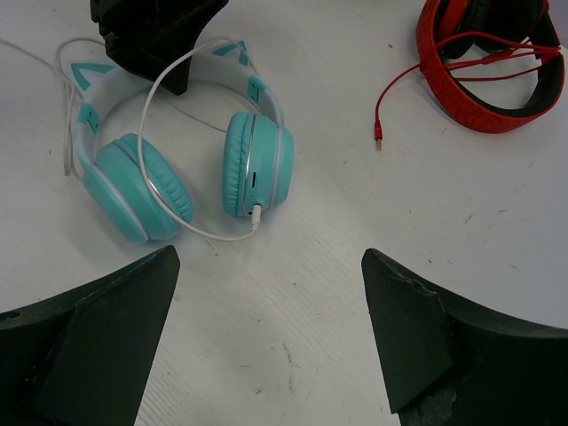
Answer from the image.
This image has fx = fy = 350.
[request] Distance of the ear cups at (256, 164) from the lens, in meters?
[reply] approximately 0.255 m
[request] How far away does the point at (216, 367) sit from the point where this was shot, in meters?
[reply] approximately 0.273 m
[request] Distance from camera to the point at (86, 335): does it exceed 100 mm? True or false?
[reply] false
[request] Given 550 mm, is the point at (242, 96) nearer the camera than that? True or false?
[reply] true
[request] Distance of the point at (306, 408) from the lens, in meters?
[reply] approximately 0.273 m
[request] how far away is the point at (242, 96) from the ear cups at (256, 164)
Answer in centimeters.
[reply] approximately 14.2 cm
